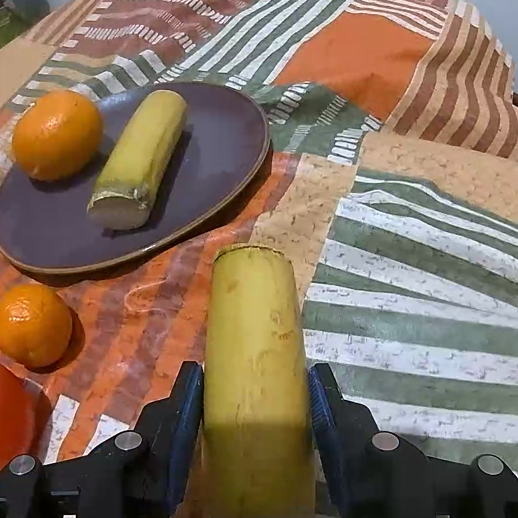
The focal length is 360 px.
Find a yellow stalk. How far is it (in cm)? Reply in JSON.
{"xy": [257, 367], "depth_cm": 9.5}
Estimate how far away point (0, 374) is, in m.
0.110
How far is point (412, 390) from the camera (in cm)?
13.0
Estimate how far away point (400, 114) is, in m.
0.259
